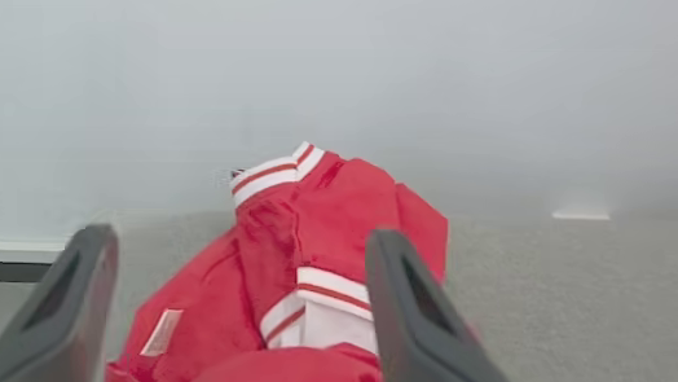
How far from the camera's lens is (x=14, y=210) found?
69.7 cm

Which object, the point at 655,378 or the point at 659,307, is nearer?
the point at 655,378

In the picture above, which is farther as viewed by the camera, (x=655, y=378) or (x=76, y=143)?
(x=76, y=143)

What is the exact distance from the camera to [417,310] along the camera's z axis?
0.092 meters

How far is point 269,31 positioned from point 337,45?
0.066 metres

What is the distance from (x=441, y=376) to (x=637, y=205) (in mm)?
754

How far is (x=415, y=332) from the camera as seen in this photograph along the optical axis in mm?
86

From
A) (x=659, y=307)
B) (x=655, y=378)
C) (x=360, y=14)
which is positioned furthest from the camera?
(x=360, y=14)

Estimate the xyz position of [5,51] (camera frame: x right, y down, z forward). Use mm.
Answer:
(-323, -137, 577)

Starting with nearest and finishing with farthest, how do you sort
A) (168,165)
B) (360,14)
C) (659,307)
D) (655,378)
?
(655,378)
(659,307)
(360,14)
(168,165)

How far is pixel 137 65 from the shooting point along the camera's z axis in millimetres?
600

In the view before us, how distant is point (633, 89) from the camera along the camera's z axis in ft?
2.187

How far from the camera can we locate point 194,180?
2.275 feet

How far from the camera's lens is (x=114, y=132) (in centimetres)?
64.4

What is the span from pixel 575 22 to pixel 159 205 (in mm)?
462

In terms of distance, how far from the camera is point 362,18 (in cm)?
59.5

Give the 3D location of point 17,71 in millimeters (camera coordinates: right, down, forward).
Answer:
(-318, -119, 590)

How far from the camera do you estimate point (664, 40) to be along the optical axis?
63.4cm

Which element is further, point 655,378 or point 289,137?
point 289,137

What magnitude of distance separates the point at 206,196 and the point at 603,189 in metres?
0.443

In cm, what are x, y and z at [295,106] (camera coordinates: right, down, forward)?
(-4.6, -8.6, 64.5)

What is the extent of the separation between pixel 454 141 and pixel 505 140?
53mm

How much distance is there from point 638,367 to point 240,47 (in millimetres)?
415
